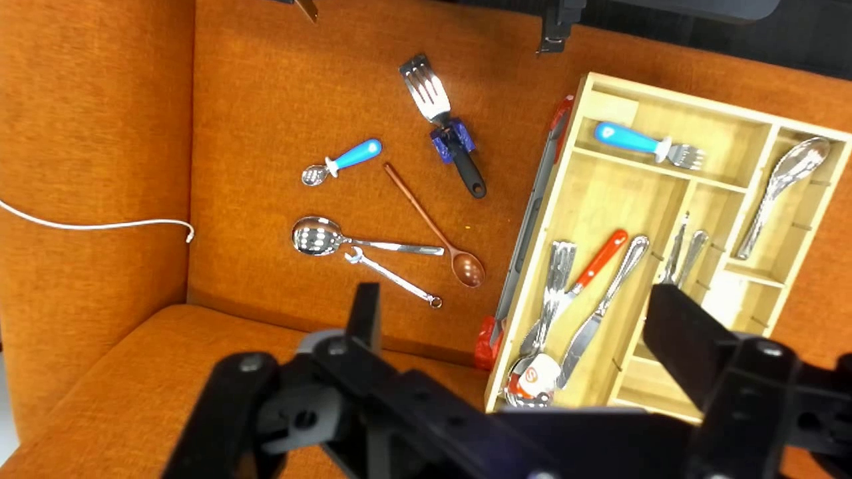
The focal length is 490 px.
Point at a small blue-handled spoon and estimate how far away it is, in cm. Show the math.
Location: (368, 150)
Opposite edges: (301, 179), (381, 146)
Size in pixels = √((381 - 301)² + (179 - 146)²) = 87 px
True size ≈ 13.3 cm
Distance from the camera = focal length · true size / size in pixels = 490 · 13.3 / 87 = 74.9 cm
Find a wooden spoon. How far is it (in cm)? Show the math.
Location: (468, 270)
Opposite edges: (384, 164), (480, 284)
Size in pixels = √((480 - 384)² + (284 - 164)²) = 154 px
True size ≈ 23.6 cm
Distance from the camera = focal length · true size / size in pixels = 490 · 23.6 / 154 = 75.1 cm
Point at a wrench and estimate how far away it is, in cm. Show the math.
Location: (356, 258)
Opposite edges: (354, 254), (442, 302)
Size in pixels = √((442 - 354)² + (302 - 254)²) = 100 px
True size ≈ 15.8 cm
Distance from the camera = focal length · true size / size in pixels = 490 · 15.8 / 100 = 77.4 cm
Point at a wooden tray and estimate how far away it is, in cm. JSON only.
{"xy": [614, 191], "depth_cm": 60.6}
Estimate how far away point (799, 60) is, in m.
1.067
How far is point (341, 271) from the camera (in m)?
0.779
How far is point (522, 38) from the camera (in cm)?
68.7
